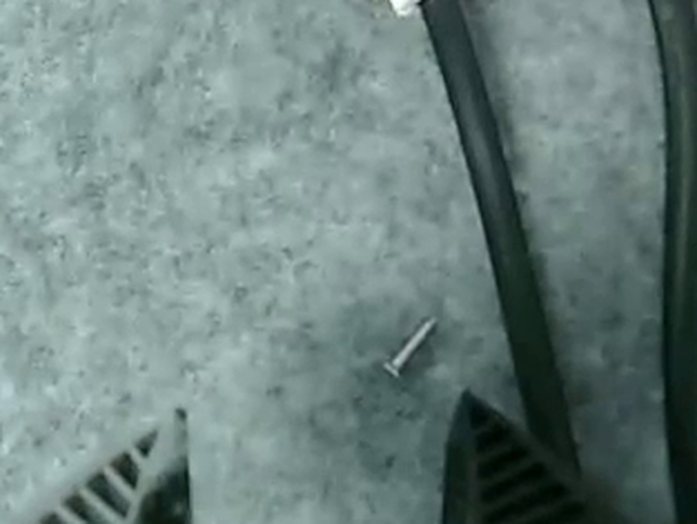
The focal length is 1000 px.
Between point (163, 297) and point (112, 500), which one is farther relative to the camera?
point (163, 297)

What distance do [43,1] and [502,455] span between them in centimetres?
10.7

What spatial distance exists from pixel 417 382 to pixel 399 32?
0.051 metres

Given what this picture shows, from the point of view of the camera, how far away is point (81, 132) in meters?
0.161

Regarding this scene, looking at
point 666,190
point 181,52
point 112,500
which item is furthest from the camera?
point 181,52

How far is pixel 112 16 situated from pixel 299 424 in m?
0.072

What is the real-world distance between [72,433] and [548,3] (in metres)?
0.096

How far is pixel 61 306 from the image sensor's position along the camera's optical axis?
0.158m

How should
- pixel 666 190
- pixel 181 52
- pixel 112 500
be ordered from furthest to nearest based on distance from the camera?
pixel 181 52
pixel 666 190
pixel 112 500

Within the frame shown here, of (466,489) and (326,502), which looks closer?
(466,489)

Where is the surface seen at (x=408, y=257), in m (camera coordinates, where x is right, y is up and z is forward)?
(0.009, 0.001, 0.143)

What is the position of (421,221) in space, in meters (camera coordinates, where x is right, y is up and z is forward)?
(0.010, 0.006, 0.143)

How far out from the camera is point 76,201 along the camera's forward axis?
159 mm

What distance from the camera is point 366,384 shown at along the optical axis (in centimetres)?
14.3

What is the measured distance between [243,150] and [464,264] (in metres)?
0.038

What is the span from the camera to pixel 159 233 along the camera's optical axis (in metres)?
0.155

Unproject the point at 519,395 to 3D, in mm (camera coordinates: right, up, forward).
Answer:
(23, -18, 135)

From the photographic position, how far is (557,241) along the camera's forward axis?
0.453ft

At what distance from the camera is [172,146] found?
0.511 feet

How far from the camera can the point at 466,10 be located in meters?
0.145

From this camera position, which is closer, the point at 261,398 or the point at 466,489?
the point at 466,489

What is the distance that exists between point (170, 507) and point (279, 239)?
0.164 feet

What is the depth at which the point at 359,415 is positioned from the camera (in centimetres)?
14.3
